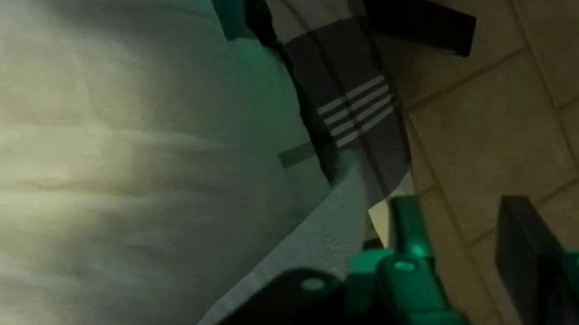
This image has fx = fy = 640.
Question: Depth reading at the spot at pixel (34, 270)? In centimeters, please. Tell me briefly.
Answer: Somewhere near 25 centimeters.

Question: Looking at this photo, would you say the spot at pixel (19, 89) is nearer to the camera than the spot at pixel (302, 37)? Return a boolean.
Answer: true

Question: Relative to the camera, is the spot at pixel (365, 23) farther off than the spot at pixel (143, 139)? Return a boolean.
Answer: true

